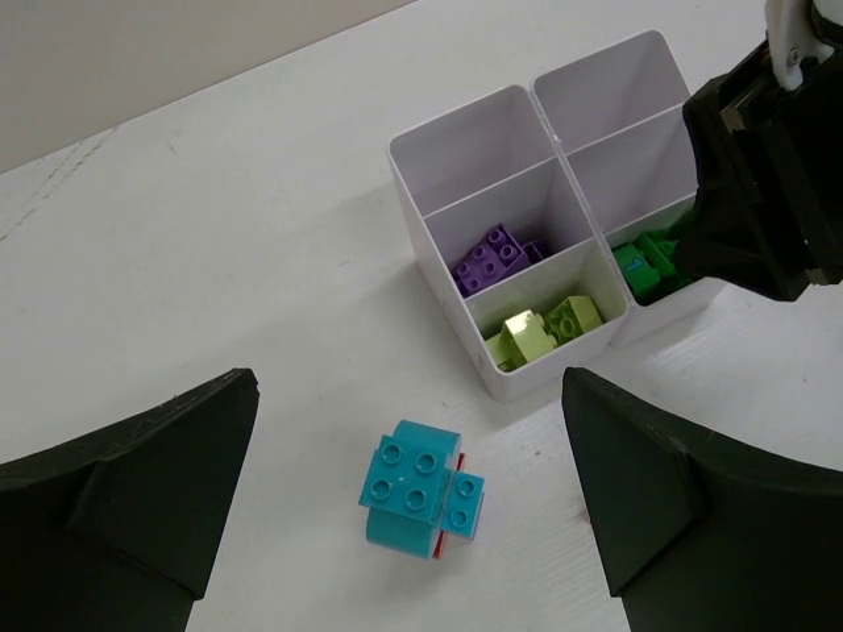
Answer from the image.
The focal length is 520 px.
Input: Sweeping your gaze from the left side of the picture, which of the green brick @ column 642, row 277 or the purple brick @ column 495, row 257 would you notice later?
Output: The green brick
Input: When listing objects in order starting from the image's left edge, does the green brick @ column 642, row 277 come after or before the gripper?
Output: After
